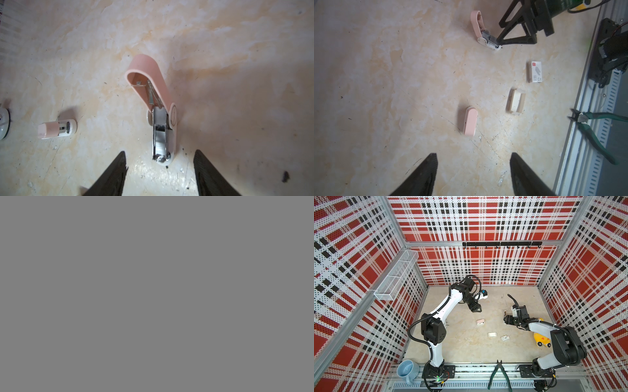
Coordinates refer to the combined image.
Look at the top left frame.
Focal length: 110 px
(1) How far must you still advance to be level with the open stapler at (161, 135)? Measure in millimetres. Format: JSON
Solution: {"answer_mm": 24}
